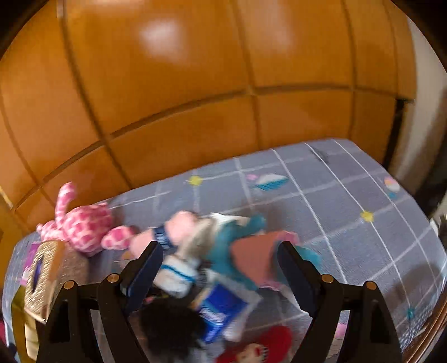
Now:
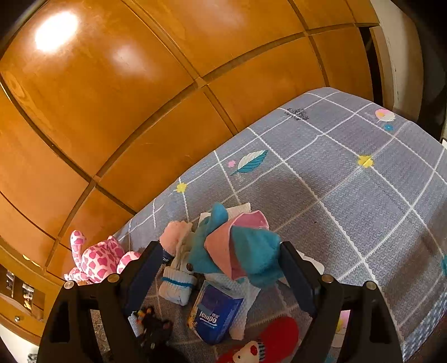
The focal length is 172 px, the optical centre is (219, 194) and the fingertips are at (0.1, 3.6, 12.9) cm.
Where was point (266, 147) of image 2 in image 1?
[287, 175]
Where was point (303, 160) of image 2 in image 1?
[318, 198]
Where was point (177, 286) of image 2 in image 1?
[180, 277]
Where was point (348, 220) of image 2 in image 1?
[344, 258]
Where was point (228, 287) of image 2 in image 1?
[237, 290]
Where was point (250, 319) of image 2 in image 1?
[249, 323]
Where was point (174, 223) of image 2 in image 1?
[187, 213]
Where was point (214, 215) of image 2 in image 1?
[251, 224]
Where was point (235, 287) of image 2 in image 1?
[242, 291]
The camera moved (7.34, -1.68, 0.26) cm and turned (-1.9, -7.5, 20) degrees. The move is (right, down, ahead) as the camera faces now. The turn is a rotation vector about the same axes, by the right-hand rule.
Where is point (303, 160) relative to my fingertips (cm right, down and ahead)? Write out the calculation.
In image 1: (318, 198)
Lens distortion: too large to triangulate
Depth by eye ~ 26.3 cm
Right of the camera ~ 14.2 cm
Down from the camera ~ -5.8 cm
Offset = (right, down, depth) - fingertips = (14.2, -5.8, 26.3) - (0.1, 3.6, 12.9) = (14.1, -9.4, 13.4) cm
Between the fingers? no
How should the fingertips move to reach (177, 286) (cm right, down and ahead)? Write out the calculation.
In image 1: (180, 277)
Lens distortion: too large to triangulate
Depth by eye ~ 21.1 cm
Right of the camera ~ -5.9 cm
Down from the camera ~ 12.7 cm
Offset = (right, down, depth) - fingertips = (-5.9, 12.7, 21.1) - (0.1, 3.6, 12.9) = (-6.0, 9.1, 8.2) cm
Between the fingers? no
